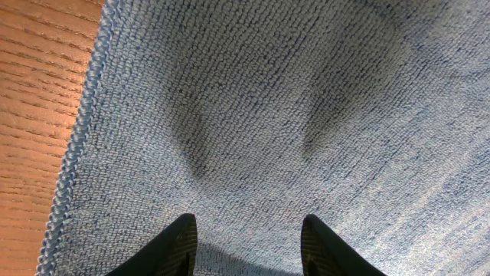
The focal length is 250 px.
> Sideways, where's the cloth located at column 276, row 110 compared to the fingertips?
1.3 cm right.
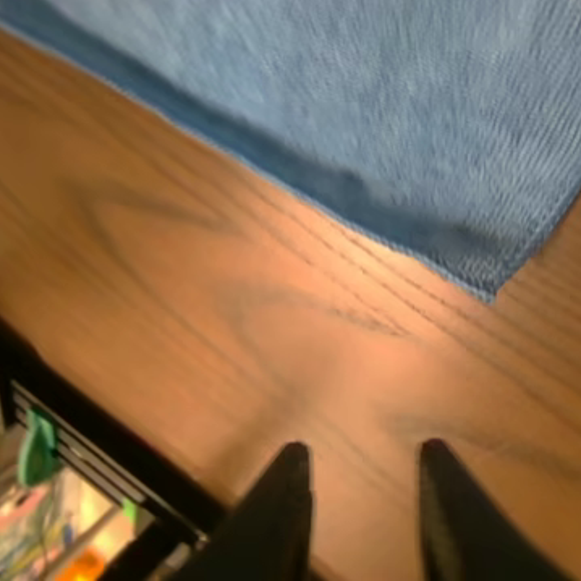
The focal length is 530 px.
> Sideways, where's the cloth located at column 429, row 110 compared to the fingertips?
2.1 cm right.
